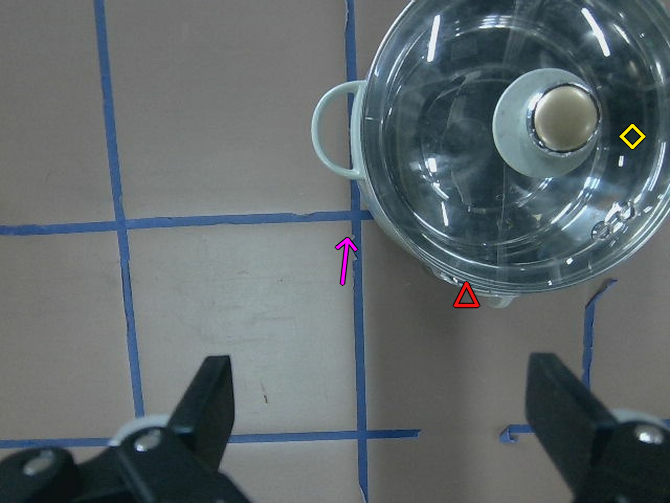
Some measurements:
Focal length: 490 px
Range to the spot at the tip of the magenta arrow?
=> around 49.3 cm
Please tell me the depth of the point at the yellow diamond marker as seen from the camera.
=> around 37.0 cm
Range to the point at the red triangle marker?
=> around 50.2 cm
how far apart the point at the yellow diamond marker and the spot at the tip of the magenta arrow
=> around 25.9 cm
